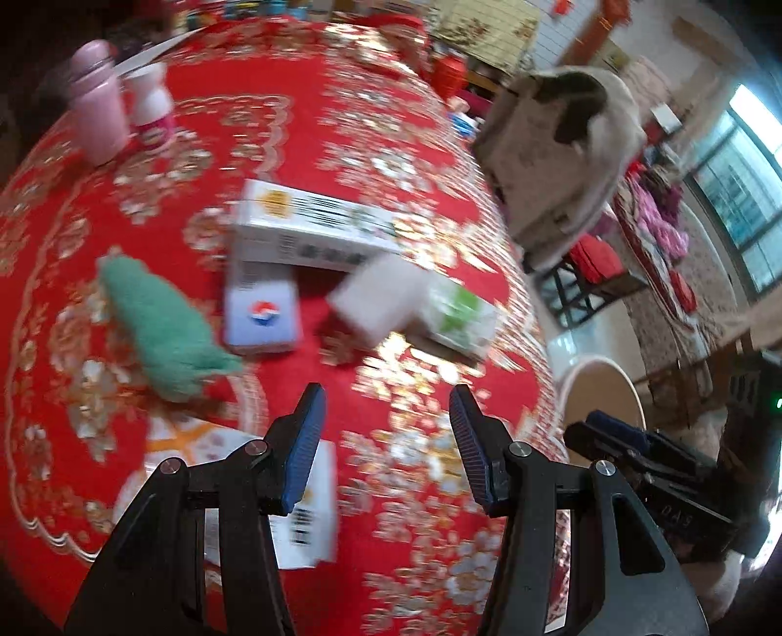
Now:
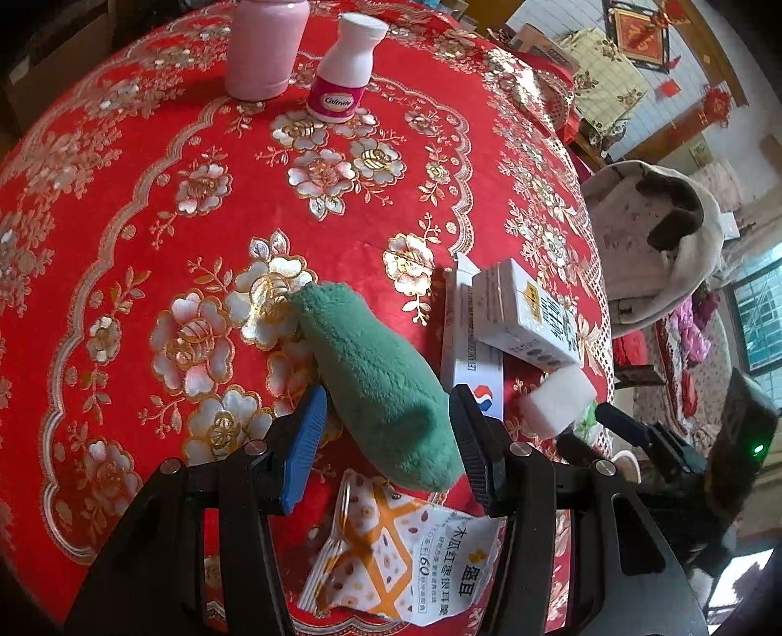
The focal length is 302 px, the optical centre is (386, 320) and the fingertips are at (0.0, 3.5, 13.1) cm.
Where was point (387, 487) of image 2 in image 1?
[178, 412]
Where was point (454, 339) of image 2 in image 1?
[233, 270]
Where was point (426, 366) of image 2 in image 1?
[175, 294]
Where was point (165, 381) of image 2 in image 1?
[56, 368]
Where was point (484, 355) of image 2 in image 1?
[266, 275]
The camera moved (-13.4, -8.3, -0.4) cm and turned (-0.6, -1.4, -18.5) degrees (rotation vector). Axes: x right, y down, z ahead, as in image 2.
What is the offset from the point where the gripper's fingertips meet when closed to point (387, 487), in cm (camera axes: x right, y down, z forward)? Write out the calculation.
In image 1: (178, 412)
Lens distortion: too large to triangulate
Depth by eye ≈ 15.5 cm
Right of the camera ≈ 0.1 cm
Down from the camera ≈ 9.6 cm
From the fingertips = (right, down, depth) − fingertips = (0.1, 9.6, 15.5) − (0.0, 3.5, 13.1) = (0.1, 6.1, 2.4) cm
Between the fingers? no
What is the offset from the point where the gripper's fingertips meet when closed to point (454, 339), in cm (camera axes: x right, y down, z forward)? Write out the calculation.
In image 1: (233, 270)
Lens distortion: too large to triangulate
Depth by eye ≈ 19.6 cm
Right of the camera = (x − centre x) × depth / focal length = (454 − 386) × 19.6 / 302 = 4.4 cm
Down from the camera = (y − centre y) × depth / focal length = (339 − 320) × 19.6 / 302 = 1.2 cm
From the fingertips = (right, down, depth) − fingertips = (4.4, 1.2, 19.6) − (0.0, 3.5, 13.1) = (4.4, -2.3, 6.5) cm
Between the fingers? no
